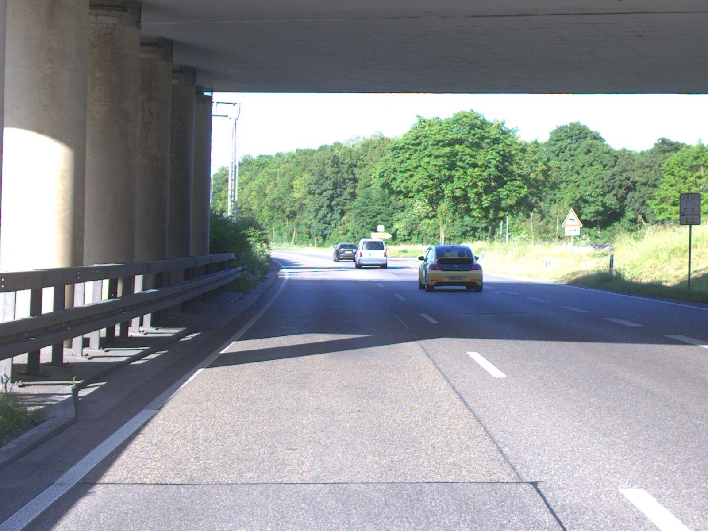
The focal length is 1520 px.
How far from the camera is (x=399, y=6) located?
80.9 feet

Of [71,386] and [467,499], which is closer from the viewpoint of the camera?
[467,499]

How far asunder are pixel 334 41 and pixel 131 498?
20718 millimetres

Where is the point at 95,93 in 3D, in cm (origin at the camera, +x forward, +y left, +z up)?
(2034, 345, 229)

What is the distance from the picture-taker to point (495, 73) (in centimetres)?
3399

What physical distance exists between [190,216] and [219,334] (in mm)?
9251

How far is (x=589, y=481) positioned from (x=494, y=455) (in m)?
1.45

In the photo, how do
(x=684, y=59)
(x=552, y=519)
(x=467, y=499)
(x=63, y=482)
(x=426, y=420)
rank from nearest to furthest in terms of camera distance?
1. (x=552, y=519)
2. (x=467, y=499)
3. (x=63, y=482)
4. (x=426, y=420)
5. (x=684, y=59)

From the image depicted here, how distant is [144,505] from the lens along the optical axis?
29.7 feet

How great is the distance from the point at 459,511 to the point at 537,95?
30543 millimetres

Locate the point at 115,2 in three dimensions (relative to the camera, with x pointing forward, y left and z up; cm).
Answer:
(2521, 395, 433)

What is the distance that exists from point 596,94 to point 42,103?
20.6m

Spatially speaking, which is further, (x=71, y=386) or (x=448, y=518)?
(x=71, y=386)

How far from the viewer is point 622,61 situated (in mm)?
30684

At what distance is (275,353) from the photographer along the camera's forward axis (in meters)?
21.8

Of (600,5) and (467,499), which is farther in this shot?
(600,5)

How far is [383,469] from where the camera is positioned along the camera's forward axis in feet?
34.5

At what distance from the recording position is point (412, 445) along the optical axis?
11.8 m

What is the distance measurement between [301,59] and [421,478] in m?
23.5

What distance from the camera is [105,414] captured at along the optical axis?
14.0m

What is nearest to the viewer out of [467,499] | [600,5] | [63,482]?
[467,499]

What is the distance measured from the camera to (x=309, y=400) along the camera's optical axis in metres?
15.1

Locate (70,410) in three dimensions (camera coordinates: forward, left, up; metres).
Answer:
(13.63, 2.54, -1.29)
